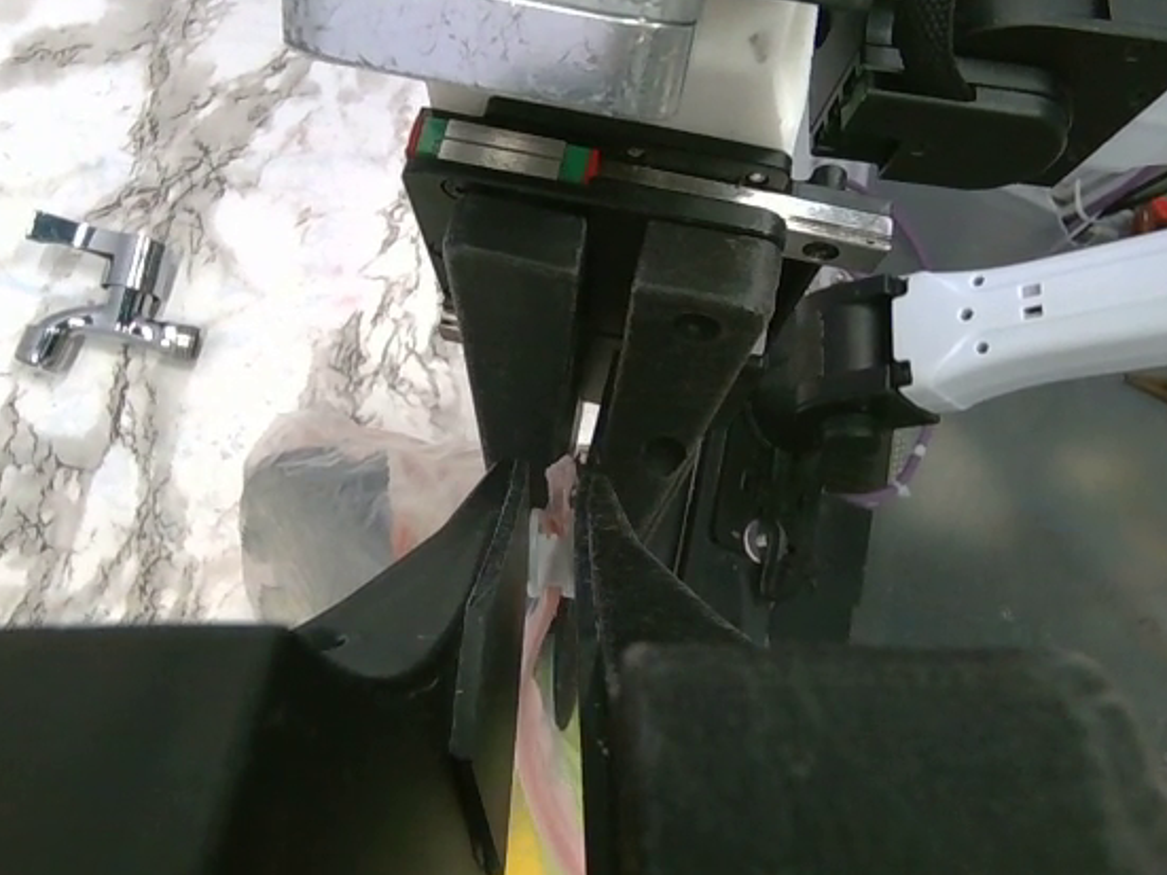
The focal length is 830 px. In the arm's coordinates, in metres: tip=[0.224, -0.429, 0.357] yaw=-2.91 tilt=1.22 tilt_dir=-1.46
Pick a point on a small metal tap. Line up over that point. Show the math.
Small metal tap: pixel (140, 272)
Where the gripper would land: (378, 614)
Offset right in the picture ≈ -0.138 m
Offset up in the picture ≈ 0.169 m
Picture right, in the arm's axes = (cos(yaw), sin(yaw)) = (cos(-2.91), sin(-2.91)) = (-0.973, -0.230)
Picture up, in the arm's axes = (-sin(yaw), cos(yaw)) = (0.230, -0.973)
Move = offset right × picture right + offset up × picture up = -0.138 × (-0.973, -0.230) + 0.169 × (0.230, -0.973) = (0.173, -0.133) m
Target = tip + move = (0.224, -0.429) + (0.173, -0.133) = (0.397, -0.562) m
Length of the move = √(0.173² + (-0.133)²) = 0.218 m
Lined up before the move (within 0.02 m)? 0.218 ≥ 0.02, so no
